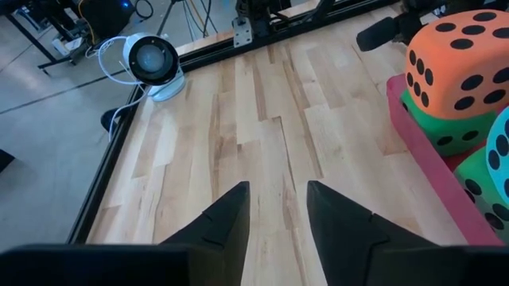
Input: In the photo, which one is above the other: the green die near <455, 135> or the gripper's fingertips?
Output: The green die near <455, 135> appears above the gripper's fingertips in the photo.
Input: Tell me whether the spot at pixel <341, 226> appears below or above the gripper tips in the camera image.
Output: The spot at pixel <341, 226> appears below the gripper tips in the camera image.
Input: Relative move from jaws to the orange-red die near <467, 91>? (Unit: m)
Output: The arm brings its fingertips to the orange-red die near <467, 91> by translating the gripper 0.165 m to the right, 0.025 m up and 0.119 m forward.
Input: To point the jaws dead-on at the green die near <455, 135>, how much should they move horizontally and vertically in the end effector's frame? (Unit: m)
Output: To line the gripper up with the green die near <455, 135> in its own frame, it should move 0.201 m to the right and 0.027 m down.
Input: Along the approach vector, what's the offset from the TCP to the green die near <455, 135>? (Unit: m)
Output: For the fingertips to be even with the green die near <455, 135>, the arm must advance 0.163 m.
